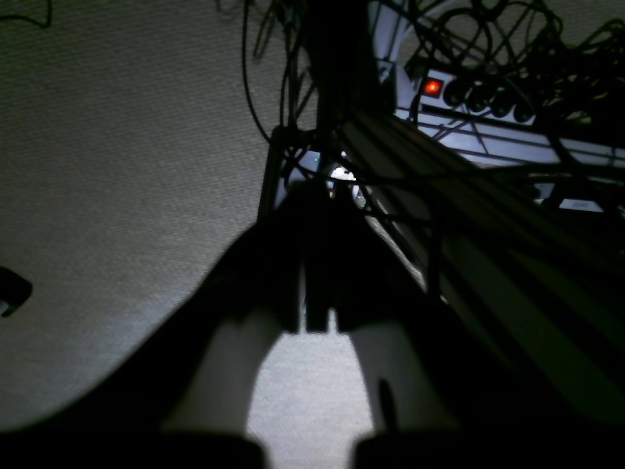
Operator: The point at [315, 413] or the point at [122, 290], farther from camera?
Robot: The point at [315, 413].
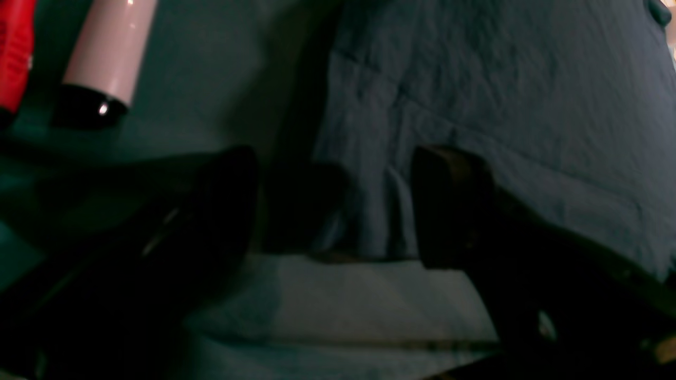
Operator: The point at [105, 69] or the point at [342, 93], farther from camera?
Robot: The point at [342, 93].
